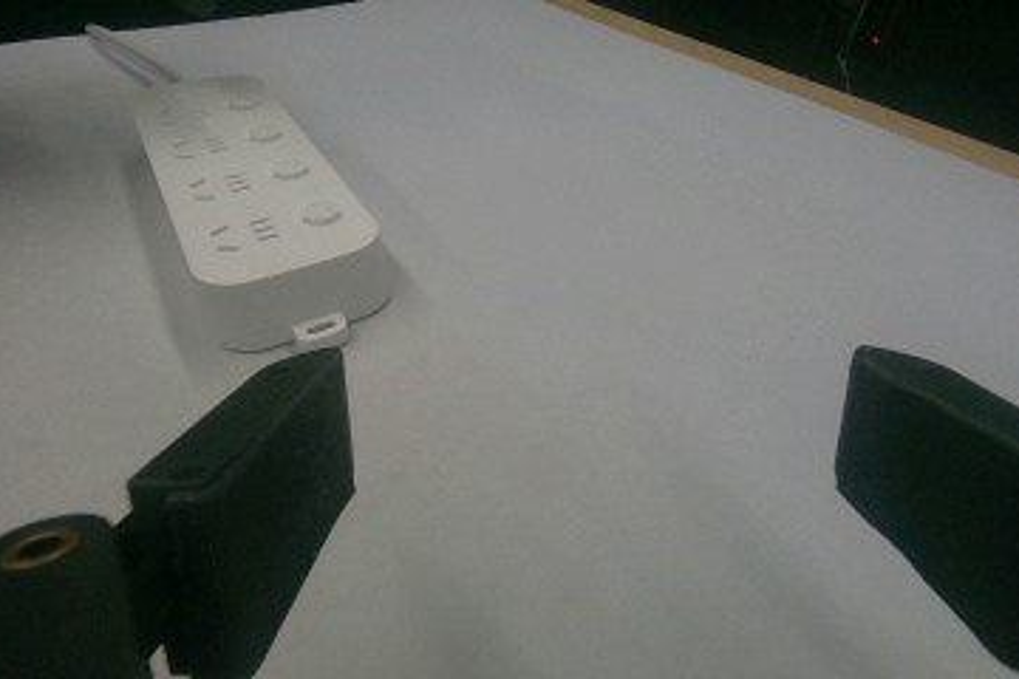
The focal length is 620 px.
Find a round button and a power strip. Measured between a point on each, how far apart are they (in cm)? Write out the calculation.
Round button: at (324, 213), depth ≈ 23.7 cm
Power strip: at (275, 230), depth ≈ 23.1 cm
Difference across the image ≈ 1.8 cm
Depth difference = 23.7 − 23.1 = 0.6 cm
Straight-line distance = √(difference across the image² + depth difference²) = √(1.8² + 0.6²) = 1.9 cm
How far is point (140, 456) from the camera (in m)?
0.187
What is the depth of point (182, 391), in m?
0.209
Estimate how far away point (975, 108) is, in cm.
133.2
